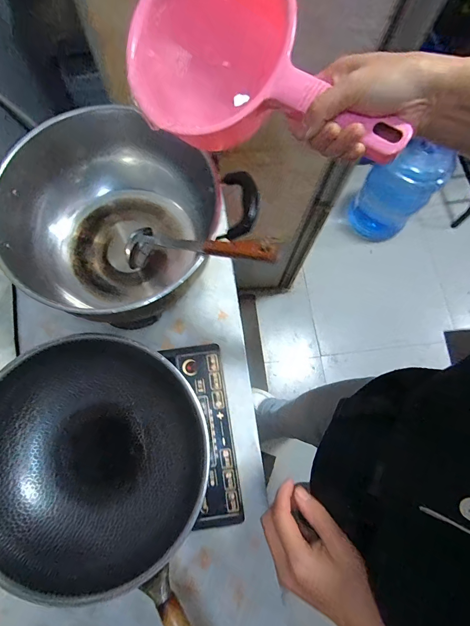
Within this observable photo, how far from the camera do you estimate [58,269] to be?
496 mm

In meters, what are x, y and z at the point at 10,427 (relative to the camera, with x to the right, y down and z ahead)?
(-0.342, 0.176, 0.424)

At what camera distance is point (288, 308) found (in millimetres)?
1383

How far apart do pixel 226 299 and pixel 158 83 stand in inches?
13.56

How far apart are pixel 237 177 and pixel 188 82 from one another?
0.121 metres

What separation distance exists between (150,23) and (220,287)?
1.210 feet

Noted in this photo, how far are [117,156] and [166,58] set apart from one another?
0.195m

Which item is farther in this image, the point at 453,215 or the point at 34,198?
the point at 453,215

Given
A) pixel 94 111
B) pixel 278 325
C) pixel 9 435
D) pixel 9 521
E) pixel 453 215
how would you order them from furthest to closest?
pixel 453 215
pixel 278 325
pixel 94 111
pixel 9 435
pixel 9 521

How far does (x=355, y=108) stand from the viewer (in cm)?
27.3

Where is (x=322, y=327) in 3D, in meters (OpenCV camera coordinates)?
(0.368, 0.080, 1.372)

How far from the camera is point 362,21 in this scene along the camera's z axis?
0.527 metres

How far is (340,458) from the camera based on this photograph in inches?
14.62

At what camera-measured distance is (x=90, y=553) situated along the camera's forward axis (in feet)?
1.200

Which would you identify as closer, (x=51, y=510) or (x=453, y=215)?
(x=51, y=510)

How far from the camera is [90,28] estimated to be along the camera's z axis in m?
0.486

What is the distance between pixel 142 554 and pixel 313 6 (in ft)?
2.611

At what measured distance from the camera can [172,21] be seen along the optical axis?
0.326 metres

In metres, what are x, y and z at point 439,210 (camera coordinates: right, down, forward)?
(0.890, -0.429, 1.513)

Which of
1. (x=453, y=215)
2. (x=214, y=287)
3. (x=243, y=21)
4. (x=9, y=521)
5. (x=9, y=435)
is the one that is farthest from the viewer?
(x=453, y=215)

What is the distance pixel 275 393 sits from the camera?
50.76 inches

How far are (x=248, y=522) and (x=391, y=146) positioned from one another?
0.526 meters

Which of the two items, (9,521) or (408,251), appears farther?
(408,251)
